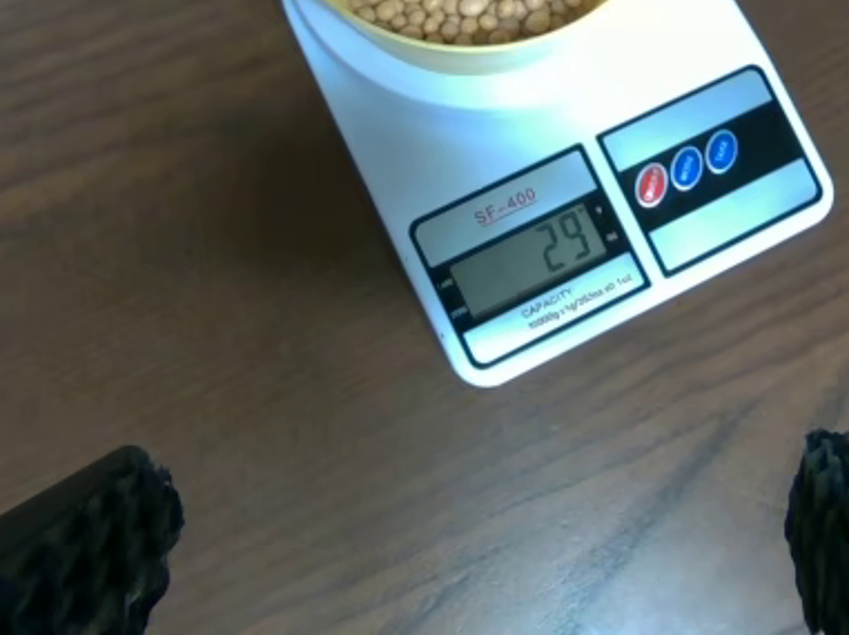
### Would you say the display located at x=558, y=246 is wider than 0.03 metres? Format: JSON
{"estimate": false}

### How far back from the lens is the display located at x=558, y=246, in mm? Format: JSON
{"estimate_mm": 249}

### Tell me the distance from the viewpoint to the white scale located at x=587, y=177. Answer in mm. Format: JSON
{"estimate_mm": 253}

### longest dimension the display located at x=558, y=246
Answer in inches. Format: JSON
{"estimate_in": 2.0}

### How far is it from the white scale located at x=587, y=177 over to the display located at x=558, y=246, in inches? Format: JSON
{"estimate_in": 1.0}

